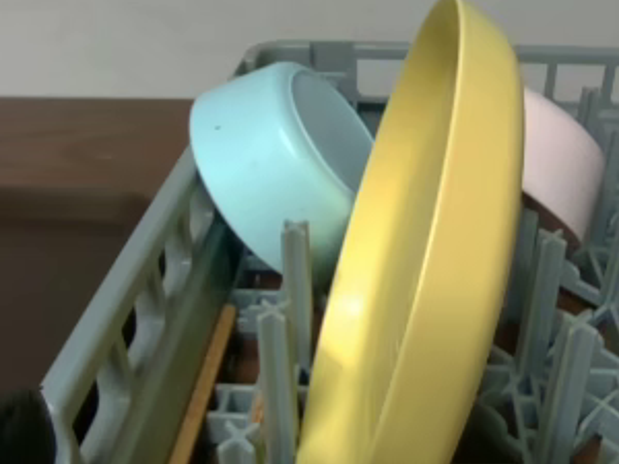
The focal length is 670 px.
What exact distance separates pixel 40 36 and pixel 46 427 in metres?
0.571

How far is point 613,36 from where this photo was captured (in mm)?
556

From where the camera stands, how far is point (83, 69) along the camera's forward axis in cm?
61.1

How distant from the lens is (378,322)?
269mm

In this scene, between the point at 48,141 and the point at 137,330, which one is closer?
the point at 137,330

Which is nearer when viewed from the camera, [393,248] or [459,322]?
[459,322]

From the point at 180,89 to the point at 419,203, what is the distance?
1.340 feet

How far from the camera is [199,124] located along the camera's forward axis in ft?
1.052

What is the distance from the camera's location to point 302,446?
268 millimetres

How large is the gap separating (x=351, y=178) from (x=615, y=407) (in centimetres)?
15.8

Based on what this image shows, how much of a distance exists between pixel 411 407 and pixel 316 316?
0.194 m

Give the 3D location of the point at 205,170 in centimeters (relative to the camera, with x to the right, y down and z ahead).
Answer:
(-4.6, -2.8, 30.6)

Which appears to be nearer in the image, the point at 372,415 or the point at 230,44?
the point at 372,415

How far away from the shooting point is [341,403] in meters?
0.265

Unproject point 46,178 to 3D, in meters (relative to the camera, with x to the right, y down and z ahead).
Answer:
(-0.191, -0.040, 0.508)

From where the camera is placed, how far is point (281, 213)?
0.302m

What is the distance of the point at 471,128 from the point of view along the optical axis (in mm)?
147

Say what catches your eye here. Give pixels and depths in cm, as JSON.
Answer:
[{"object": "white bowl", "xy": [566, 157], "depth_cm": 31.0}, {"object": "light blue bowl", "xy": [273, 157], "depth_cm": 30.1}, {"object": "yellow plate", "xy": [417, 283], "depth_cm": 13.8}]
